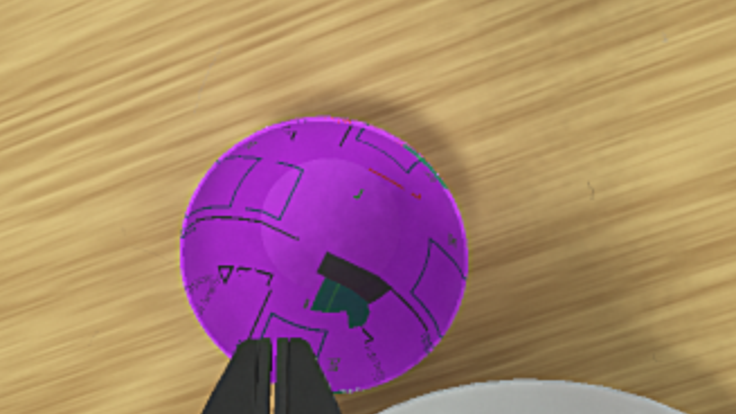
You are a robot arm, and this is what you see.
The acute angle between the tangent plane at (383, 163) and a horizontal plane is 50 deg.
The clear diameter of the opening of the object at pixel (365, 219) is 9 cm.
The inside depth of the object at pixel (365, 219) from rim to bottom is 4 cm.
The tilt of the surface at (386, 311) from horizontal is 54 deg.
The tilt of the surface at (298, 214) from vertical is 90 deg.
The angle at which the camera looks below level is 75 deg.
